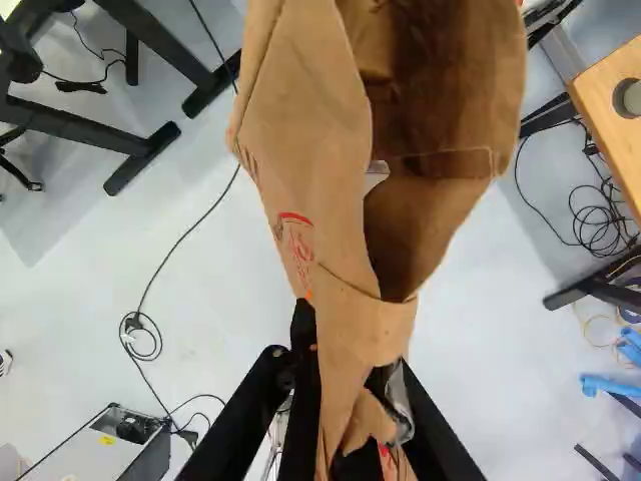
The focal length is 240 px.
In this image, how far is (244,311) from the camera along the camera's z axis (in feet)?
4.673

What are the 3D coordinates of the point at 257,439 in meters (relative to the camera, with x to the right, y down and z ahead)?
(-0.031, 0.083, 0.104)

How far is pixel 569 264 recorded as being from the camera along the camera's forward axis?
1.234 meters

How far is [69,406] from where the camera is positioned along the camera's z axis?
1672 millimetres

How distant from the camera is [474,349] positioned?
1.344m

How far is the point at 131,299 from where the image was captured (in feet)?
4.896

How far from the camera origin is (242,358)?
4.817ft

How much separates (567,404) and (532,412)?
0.205 meters

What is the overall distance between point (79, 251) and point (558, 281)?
9.271 ft

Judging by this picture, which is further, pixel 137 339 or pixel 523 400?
pixel 137 339

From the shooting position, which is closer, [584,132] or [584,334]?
[584,132]

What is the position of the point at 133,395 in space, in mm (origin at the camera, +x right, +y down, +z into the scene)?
(-1326, 980, 1591)

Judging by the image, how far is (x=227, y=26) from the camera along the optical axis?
1.229 m

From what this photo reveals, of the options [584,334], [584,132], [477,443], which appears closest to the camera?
[584,132]

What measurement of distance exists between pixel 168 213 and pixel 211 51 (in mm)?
914

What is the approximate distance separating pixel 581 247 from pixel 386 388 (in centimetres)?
170.9

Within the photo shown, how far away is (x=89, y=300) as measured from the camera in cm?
152.8

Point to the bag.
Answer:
(322, 171)
